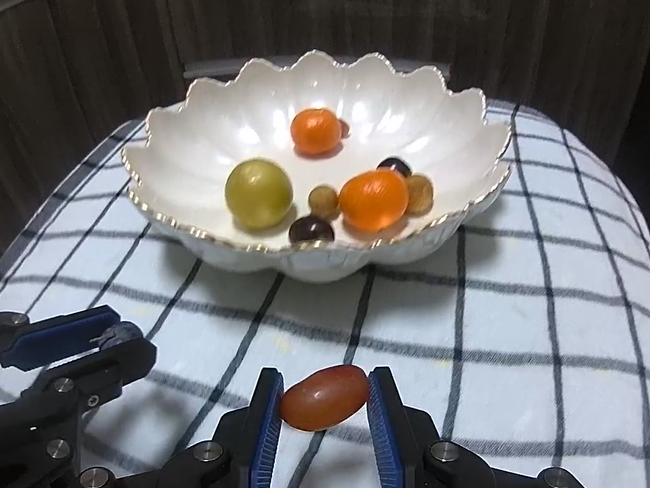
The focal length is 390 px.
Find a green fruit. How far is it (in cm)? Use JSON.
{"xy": [258, 187], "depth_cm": 24.5}
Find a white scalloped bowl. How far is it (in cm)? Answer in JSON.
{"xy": [407, 116], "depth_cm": 33.4}
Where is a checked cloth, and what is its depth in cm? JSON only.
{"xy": [539, 345], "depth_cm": 19.8}
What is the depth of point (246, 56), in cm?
71.4
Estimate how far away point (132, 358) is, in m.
0.136
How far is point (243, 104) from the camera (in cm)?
34.7
